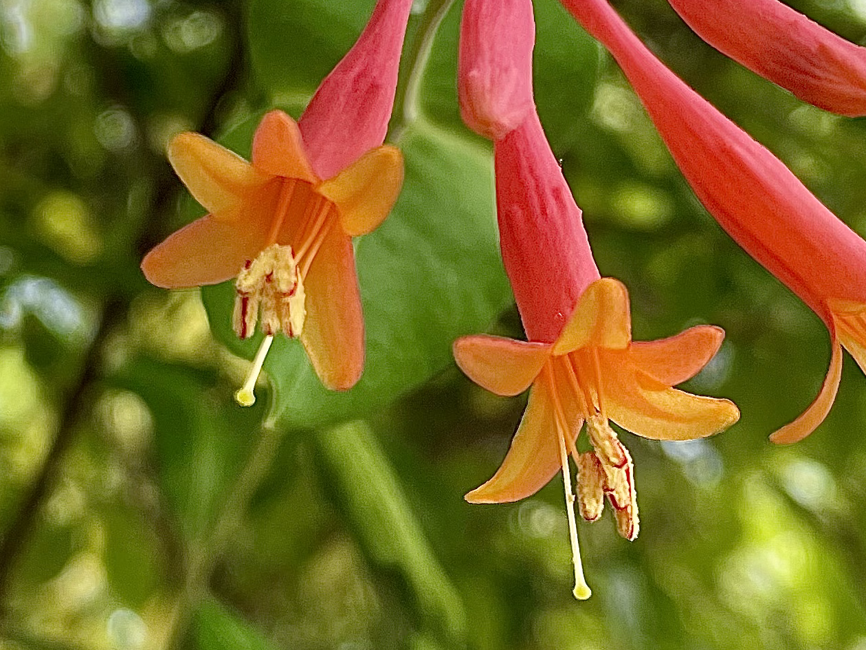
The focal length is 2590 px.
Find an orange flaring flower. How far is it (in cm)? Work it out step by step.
Location: (576, 355)
Opposite edges: (522, 122), (626, 538)
Size in the image = sqrt((626 - 522)^2 + (538 - 122)^2) = 429 px
Actual size: about 3.3 cm
Distance = focal length * actual size / size in the image = 2590 * 3.3 / 429 = 19.9 cm
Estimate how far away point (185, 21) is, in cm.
35.0
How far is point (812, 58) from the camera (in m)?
0.197
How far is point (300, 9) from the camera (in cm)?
22.5
